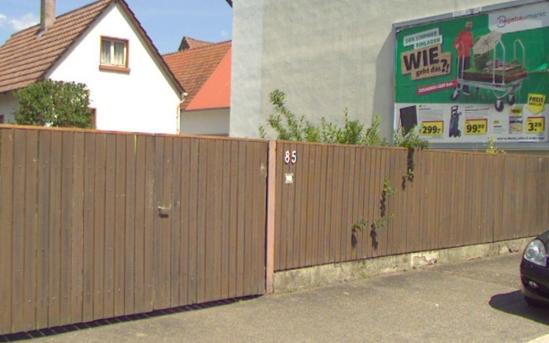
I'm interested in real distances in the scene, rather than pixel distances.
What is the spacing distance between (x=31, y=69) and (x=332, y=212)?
14731 mm

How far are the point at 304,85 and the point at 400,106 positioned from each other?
324cm

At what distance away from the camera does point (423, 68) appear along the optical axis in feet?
49.0

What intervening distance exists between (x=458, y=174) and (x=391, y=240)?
1.89 meters

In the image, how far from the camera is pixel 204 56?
3407cm

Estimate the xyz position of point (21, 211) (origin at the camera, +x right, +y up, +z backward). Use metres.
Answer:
(-1.98, -0.30, -4.91)

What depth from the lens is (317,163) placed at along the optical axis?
7493 mm

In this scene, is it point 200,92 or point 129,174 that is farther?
point 200,92

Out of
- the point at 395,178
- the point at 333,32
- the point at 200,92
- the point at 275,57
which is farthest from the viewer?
the point at 200,92

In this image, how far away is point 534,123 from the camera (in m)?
13.1

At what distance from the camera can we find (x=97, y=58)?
65.5ft

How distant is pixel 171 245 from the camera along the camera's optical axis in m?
6.04

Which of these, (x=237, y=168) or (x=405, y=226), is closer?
(x=237, y=168)

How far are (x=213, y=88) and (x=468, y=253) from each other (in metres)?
22.1

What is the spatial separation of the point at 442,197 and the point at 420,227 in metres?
0.66

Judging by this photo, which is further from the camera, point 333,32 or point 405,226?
point 333,32

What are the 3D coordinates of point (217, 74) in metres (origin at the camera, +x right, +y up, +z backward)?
(-2.86, 4.58, -31.76)

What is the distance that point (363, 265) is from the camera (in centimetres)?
819

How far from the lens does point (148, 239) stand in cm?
582

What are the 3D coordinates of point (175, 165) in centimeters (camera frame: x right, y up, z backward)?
(-94, 5, -604)

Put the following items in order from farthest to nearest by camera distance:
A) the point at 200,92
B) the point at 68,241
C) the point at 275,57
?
the point at 200,92 → the point at 275,57 → the point at 68,241

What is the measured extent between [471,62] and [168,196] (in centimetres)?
987

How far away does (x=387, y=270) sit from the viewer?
8.57 metres
